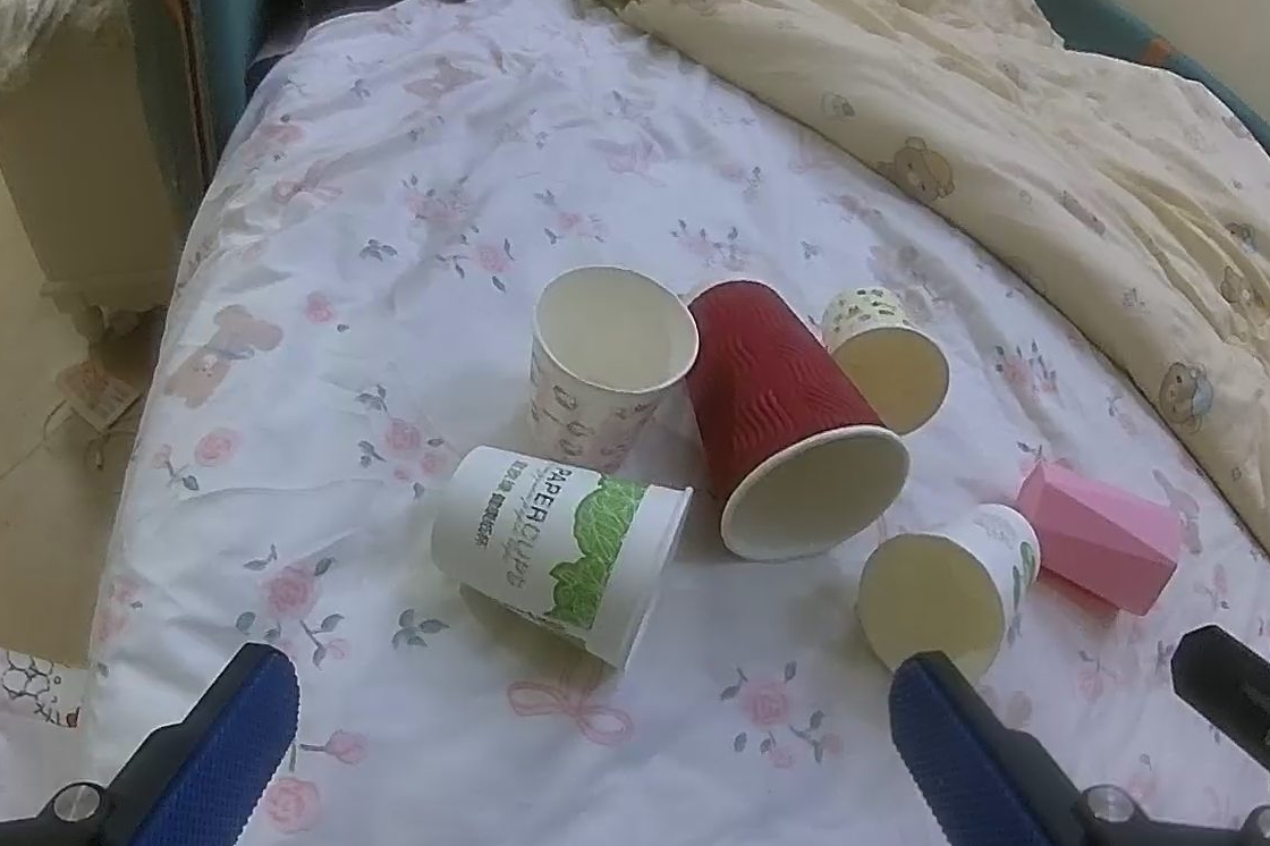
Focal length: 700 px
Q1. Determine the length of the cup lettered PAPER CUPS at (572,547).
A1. Approximately 83 millimeters.

